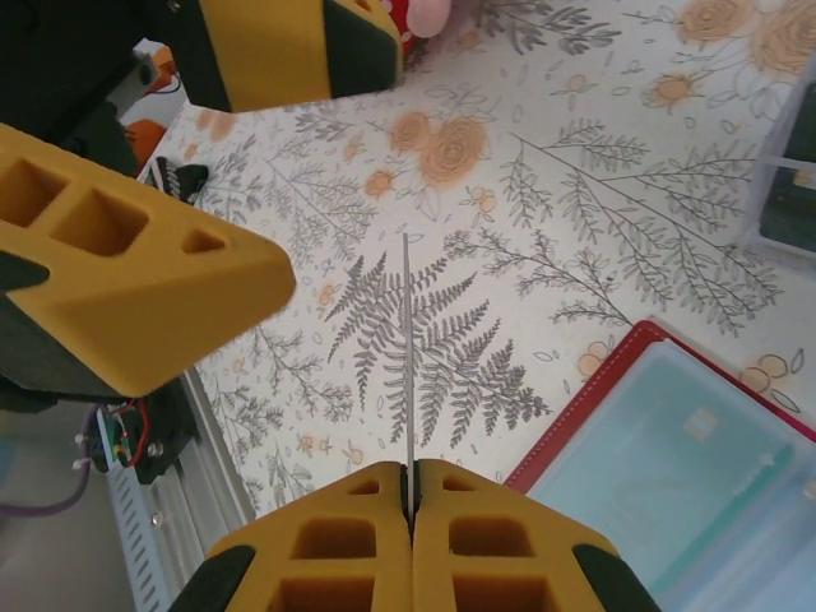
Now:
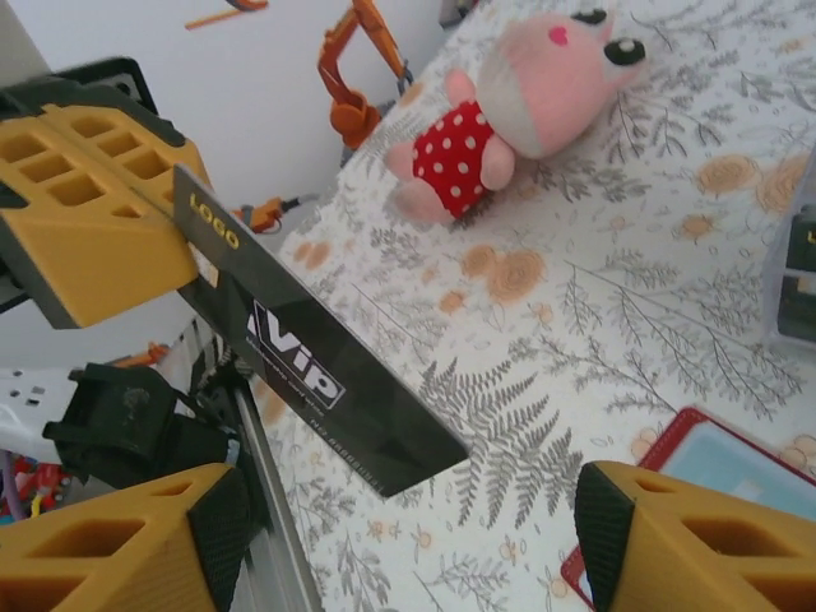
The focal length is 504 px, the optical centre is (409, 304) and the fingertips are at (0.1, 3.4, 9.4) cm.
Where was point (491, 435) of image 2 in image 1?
[425, 345]
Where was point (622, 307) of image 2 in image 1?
[577, 195]
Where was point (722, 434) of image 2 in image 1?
[680, 353]
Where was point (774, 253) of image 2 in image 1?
[774, 138]
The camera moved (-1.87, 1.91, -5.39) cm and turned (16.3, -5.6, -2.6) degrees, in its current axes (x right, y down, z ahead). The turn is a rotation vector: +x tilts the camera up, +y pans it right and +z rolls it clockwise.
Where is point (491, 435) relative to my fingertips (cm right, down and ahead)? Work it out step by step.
Match in image 1: (425, 345)
Lens distortion: small
Corrected for the turn = (425, 345) rotated by (-16.3, 5.6, 2.6) degrees = (472, 500)
Disparity in y = 500 - 435 = 65 px
Pixels from centre = 500 - 304 = 196 px
Depth = (focal length × move down - pixels from centre × move ahead) / disparity = (504 × 1.91 - 196 × (-5.39)) / 65 = (962.64 - (-1056.44)) / 65 = 2019.08 / 65 = 31.1 cm
Right of the camera = (x - centre x) × depth / focal length = (491 - 409) × 31.1 / 504 = 5.1 cm
Down from the camera = (y - centre y) × depth / focal length = (435 - 304) × 31.1 / 504 = 8.1 cm
From the fingertips = (right, down, depth) - fingertips = (5.1, 8.1, 31.1) - (0.1, 3.4, 9.4) = (5.0, 4.7, 21.7) cm
Between the fingers? no
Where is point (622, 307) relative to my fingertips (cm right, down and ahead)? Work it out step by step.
Match in image 1: (577, 195)
Lens distortion: small
Corrected for the turn = (577, 195) rotated by (-16.3, 5.6, 2.6) degrees = (632, 348)
Disparity in y = 348 - 307 = 41 px
Pixels from centre = 348 - 304 = 44 px
Depth = (focal length × move down - pixels from centre × move ahead) / disparity = (504 × 1.91 - 44 × (-5.39)) / 41 = (962.64 - (-237.16)) / 41 = 1199.8 / 41 = 29.3 cm
Right of the camera = (x - centre x) × depth / focal length = (622 - 409) × 29.3 / 504 = 12.4 cm
Down from the camera = (y - centre y) × depth / focal length = (307 - 304) × 29.3 / 504 = 0.2 cm
From the fingertips = (right, down, depth) - fingertips = (12.4, 0.2, 29.3) - (0.1, 3.4, 9.4) = (12.3, -3.2, 19.9) cm
Between the fingers? no
